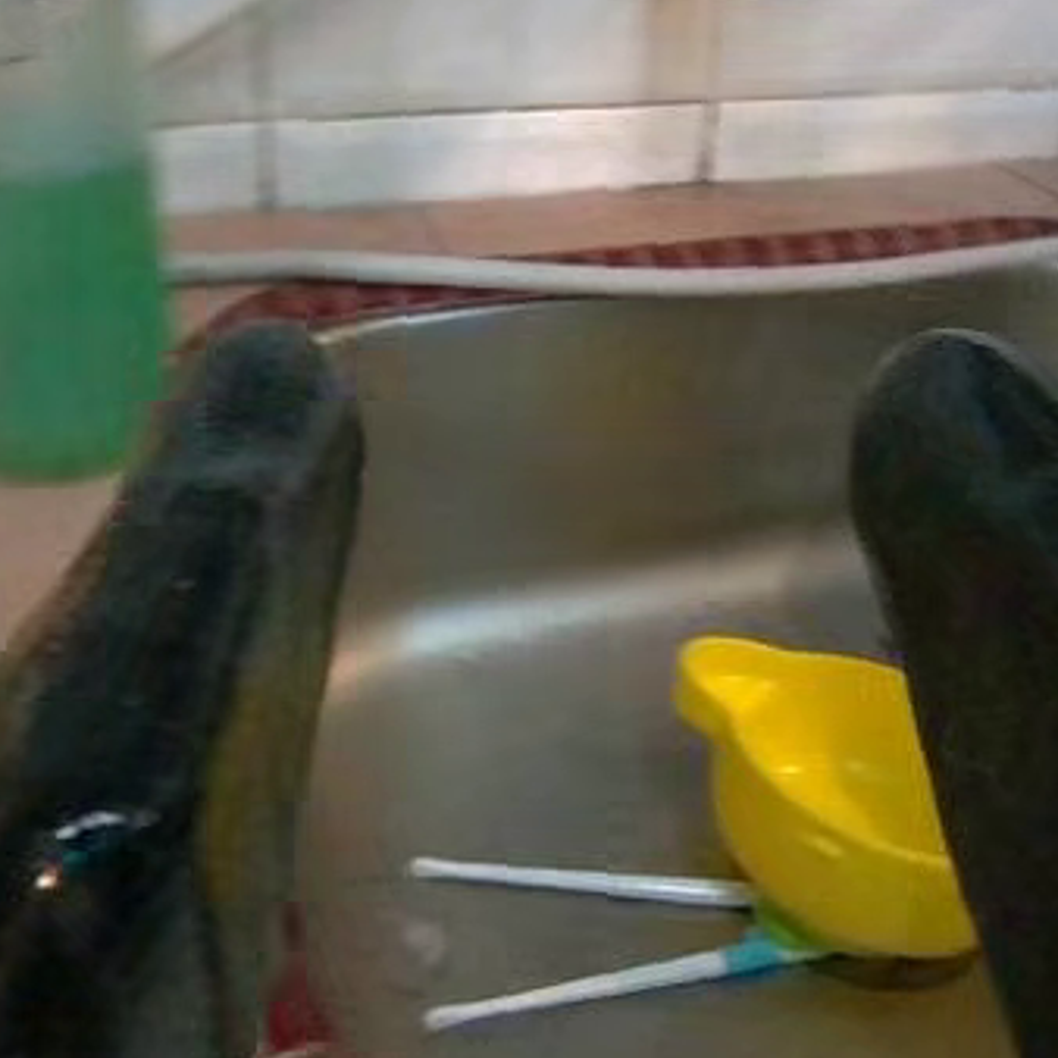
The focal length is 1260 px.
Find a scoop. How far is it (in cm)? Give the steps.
Location: (815, 774)
Opposite edges: (778, 649), (863, 954)
Apparent span = √((863 − 778)² + (954 − 649)²) = 317 px
Actual span ≈ 9.3 cm
Distance from the camera = focal length × actual span / apparent span = 1260 × 9.3 / 317 = 37.0 cm
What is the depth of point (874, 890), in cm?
35.7
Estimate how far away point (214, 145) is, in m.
0.482
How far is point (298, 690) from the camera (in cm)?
7.5
